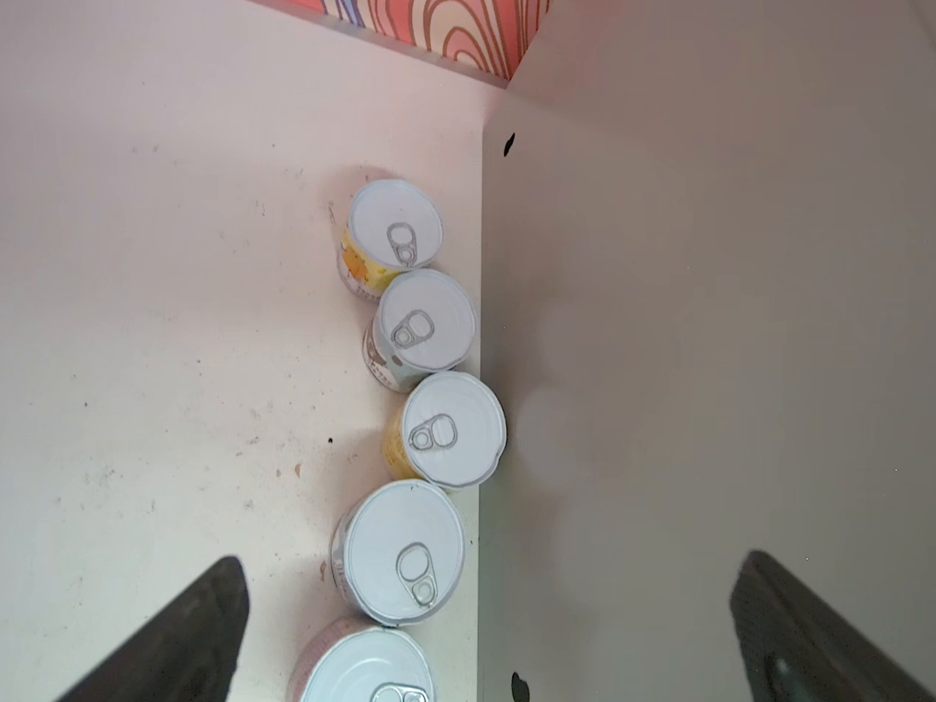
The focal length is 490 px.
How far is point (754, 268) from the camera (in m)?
0.182
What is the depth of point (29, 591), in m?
0.269
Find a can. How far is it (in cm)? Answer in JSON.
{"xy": [397, 542], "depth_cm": 29.7}
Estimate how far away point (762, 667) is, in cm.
8.2
